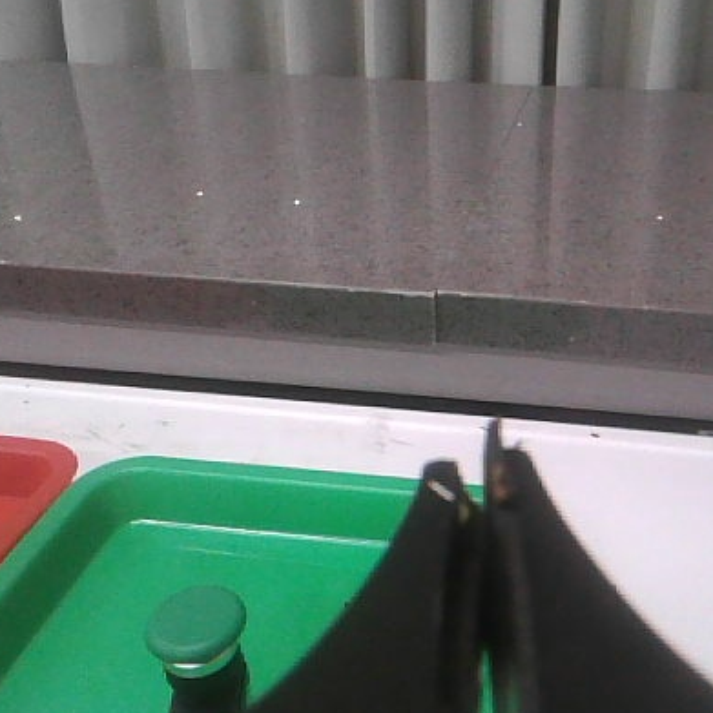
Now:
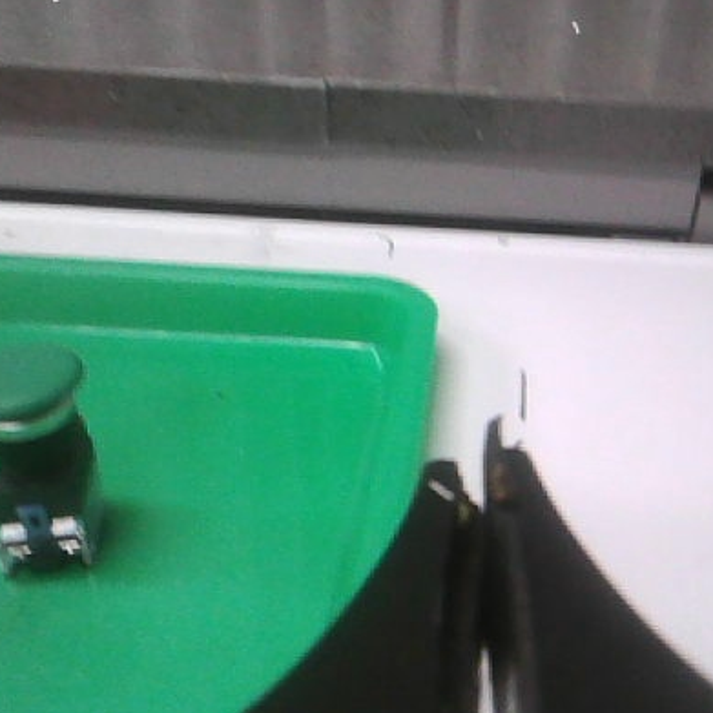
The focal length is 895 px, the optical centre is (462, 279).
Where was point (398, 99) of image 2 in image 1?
[499, 307]
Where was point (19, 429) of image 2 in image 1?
[195, 667]
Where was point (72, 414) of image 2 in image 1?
[236, 653]
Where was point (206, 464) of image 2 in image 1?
hidden
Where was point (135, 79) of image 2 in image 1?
[273, 290]
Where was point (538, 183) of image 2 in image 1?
[626, 377]
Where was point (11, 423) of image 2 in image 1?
[191, 664]
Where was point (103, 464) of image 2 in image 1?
[249, 670]
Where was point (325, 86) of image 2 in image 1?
[433, 295]
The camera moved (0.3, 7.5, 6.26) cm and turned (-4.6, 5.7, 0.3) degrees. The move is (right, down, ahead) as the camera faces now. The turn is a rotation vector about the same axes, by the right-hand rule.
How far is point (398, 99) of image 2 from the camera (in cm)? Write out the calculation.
Same point in image 1: (499, 307)
Lens distortion: small
Corrected for the turn = (499, 307) rotated by (4.6, -5.7, -0.3) degrees = (410, 235)
Disparity in y = 235 - 99 = 136 px
Pixels from centre = 235 - 279 = -44 px
Depth = (focal length * move down - pixels from centre * move ahead) / disparity = (895 * 7.5 - (-44) * 6.26) / 136 = (6712.5 - (-275.44)) / 136 = 6987.94 / 136 = 51.4 cm
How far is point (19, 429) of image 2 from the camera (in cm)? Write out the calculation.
Same point in image 1: (195, 667)
Lens distortion: small
Corrected for the turn = (195, 667) rotated by (4.6, -5.7, -0.3) degrees = (107, 598)
Disparity in y = 598 - 429 = 169 px
Pixels from centre = 598 - 279 = 319 px
Depth = (focal length * move down - pixels from centre * move ahead) / disparity = (895 * 7.5 - 319 * 6.26) / 169 = (6712.5 - 1996.94) / 169 = 4715.56 / 169 = 27.9 cm
